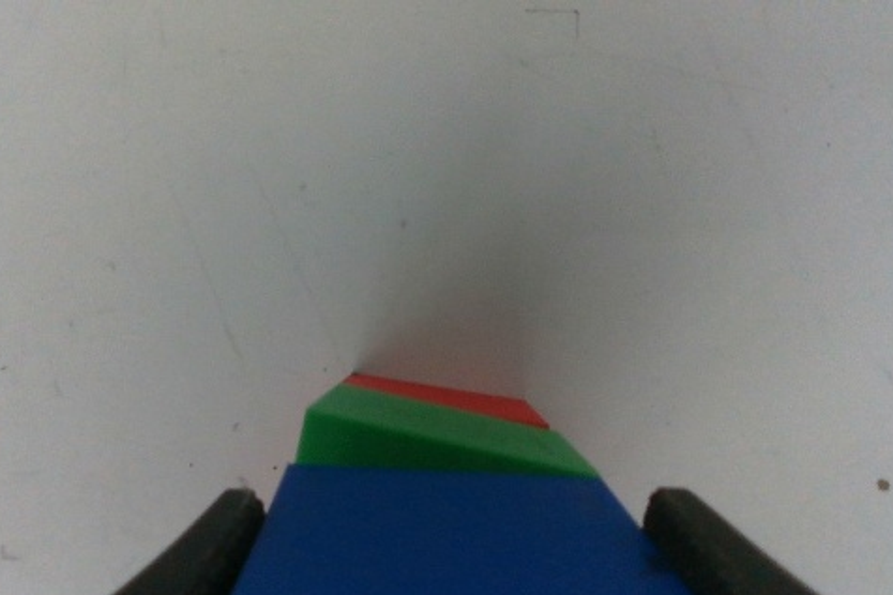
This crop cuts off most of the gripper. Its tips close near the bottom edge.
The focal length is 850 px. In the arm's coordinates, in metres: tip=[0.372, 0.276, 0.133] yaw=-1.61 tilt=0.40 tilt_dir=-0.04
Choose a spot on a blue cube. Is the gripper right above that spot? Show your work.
Blue cube: pixel (469, 575)
Going straight down, the gripper lands at: (439, 571)
Offset right in the picture ≈ 0.003 m
Offset up in the picture ≈ 0.003 m
Picture right, in the arm's axes = (cos(yaw), sin(yaw)) = (cos(-1.61), sin(-1.61)) = (-0.039, -0.999)
Picture up, in the arm's axes = (-sin(yaw), cos(yaw)) = (0.999, -0.039)
Move = offset right × picture right + offset up × picture up = 0.003 × (-0.039, -0.999) + 0.003 × (0.999, -0.039) = (0.003, -0.003) m
New position = tip + move = (0.372, 0.276) + (0.003, -0.003) = (0.375, 0.273) m
Length of the move = √(0.003² + (-0.003)²) = 0.004 m
Lined up (within 0.02 m)? 0.004 < 0.02, so yes
